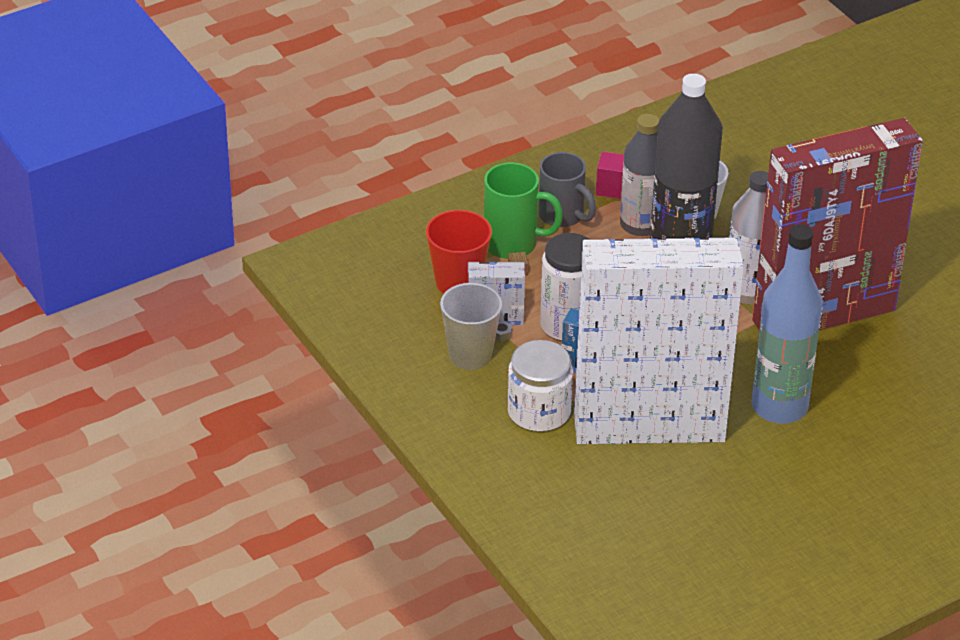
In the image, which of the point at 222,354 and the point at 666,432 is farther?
the point at 222,354

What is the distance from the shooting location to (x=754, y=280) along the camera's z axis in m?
3.646

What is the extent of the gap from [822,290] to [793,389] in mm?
187

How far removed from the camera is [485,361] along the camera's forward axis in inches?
140.56

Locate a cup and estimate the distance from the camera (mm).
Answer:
(470,323), 3499 mm

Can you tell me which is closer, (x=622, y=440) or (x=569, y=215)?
(x=622, y=440)

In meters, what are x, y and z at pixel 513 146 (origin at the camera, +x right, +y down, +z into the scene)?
(0.065, -0.335, 5.105)

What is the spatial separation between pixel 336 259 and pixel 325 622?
0.740 m

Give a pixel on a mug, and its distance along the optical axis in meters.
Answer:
(515, 209), 3.678 meters

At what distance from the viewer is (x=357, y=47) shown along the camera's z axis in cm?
533.3

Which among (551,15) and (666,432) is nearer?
(666,432)

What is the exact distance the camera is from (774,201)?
3476 mm

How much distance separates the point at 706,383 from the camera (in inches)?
133.93

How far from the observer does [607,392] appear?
340.7 cm

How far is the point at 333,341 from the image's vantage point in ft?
11.842

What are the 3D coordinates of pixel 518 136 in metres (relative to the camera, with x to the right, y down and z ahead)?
(0.075, -0.356, 5.128)

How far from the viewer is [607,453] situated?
136.13 inches

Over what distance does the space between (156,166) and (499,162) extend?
96.2 cm

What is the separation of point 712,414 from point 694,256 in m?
0.259
